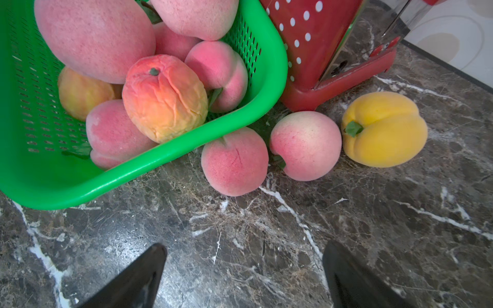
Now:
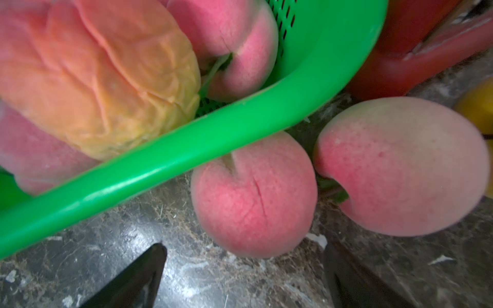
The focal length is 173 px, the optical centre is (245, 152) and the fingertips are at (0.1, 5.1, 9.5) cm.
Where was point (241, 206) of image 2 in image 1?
[230, 159]
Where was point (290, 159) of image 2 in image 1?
[252, 140]
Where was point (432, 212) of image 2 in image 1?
[315, 162]
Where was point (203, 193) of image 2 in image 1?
[211, 157]
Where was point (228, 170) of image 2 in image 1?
[224, 145]
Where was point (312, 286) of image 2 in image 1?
[272, 221]
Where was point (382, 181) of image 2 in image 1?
[294, 149]
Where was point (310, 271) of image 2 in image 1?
[270, 213]
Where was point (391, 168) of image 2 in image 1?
[297, 142]
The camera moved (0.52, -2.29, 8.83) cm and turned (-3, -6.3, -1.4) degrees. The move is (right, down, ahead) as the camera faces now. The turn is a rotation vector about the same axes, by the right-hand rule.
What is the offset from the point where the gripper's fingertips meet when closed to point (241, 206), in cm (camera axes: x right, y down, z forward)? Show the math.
Match in image 1: (230, 159)
Lens distortion: small
Corrected for the turn = (230, 159) rotated by (3, 6.3, 1.4) degrees = (249, 150)
Parallax in y = 150 − 206 = -56 px
Pixels from centre = 150 − 152 = -2 px
Depth = (focal length × move down − pixels from centre × move ahead) / parallax = (173 × (-2.29) − (-2) × 8.83) / (-56) = (-396.17 − (-17.66)) / (-56) = -378.51 / (-56) = 6.8 cm
Right of the camera = (x − centre x) × depth / focal length = (241 − 245) × 6.8 / 173 = -0.2 cm
Down from the camera = (y − centre y) × depth / focal length = (206 − 152) × 6.8 / 173 = 2.1 cm
Offset = (right, down, depth) − fingertips = (-0.2, 2.1, 6.8) − (0.1, 5.1, 9.5) = (-0.3, -3.0, -2.7) cm
Between the fingers? no
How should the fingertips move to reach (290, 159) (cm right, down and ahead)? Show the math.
Match in image 1: (252, 140)
Lens distortion: small, but non-square pixels can throw off triangulation
Depth ≈ 8.0 cm
Right of the camera = (x − centre x) × depth / focal length = (290 − 245) × 8.0 / 173 = 2.1 cm
Down from the camera = (y − centre y) × depth / focal length = (159 − 152) × 8.0 / 173 = 0.3 cm
Offset = (right, down, depth) − fingertips = (2.1, 0.3, 8.0) − (0.1, 5.1, 9.5) = (2.0, -4.8, -1.5) cm
Between the fingers? no
